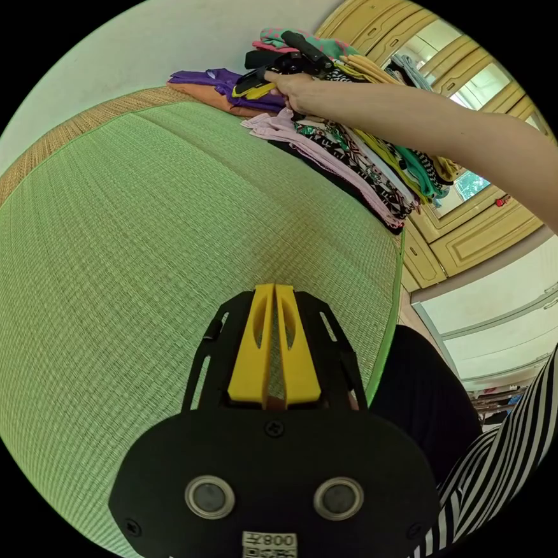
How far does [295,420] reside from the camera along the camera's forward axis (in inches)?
1.79

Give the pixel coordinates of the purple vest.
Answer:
(221, 79)

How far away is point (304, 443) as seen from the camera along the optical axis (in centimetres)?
3.9

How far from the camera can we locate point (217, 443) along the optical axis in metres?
0.038

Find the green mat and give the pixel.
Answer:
[158, 269]

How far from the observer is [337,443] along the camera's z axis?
3.8 centimetres

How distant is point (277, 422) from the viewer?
45 mm
